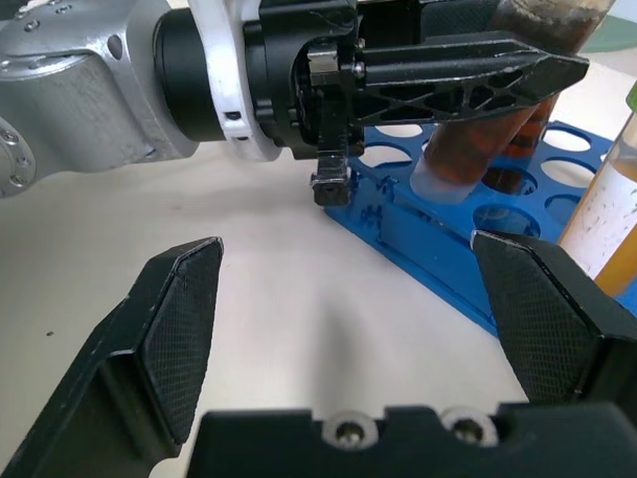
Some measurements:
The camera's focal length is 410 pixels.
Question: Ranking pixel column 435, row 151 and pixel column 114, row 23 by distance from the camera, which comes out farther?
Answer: Pixel column 435, row 151.

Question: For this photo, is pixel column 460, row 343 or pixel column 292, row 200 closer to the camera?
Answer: Pixel column 460, row 343.

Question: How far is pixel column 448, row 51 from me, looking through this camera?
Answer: 0.120m.

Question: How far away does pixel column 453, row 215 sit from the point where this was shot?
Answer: 0.176m.

